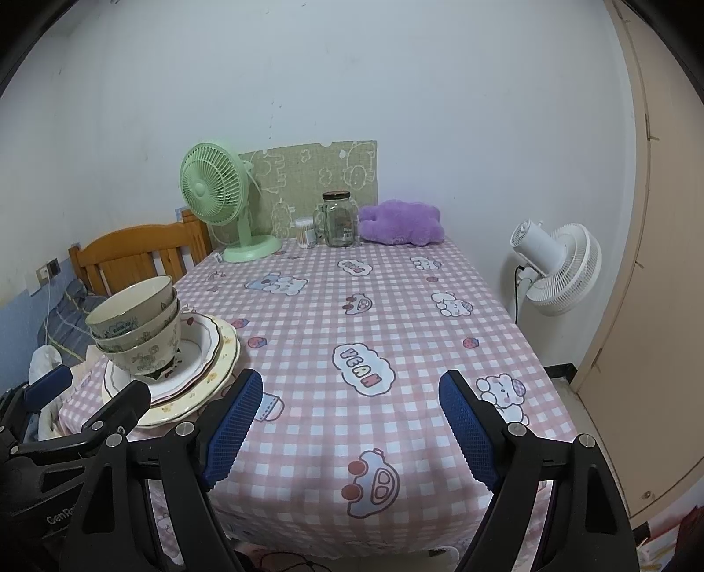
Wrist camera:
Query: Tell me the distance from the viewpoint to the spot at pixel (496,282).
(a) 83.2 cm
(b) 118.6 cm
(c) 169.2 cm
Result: (a) 83.2 cm
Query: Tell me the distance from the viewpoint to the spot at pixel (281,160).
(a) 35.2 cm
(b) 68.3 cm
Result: (b) 68.3 cm
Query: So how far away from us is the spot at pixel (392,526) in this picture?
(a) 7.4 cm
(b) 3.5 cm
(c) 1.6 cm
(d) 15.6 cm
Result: (d) 15.6 cm
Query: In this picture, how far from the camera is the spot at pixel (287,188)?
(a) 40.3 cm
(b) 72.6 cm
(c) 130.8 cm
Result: (b) 72.6 cm
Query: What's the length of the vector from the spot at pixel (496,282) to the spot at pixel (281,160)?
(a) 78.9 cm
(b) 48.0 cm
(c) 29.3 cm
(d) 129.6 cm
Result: (a) 78.9 cm
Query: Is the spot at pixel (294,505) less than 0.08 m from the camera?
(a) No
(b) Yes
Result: (a) No
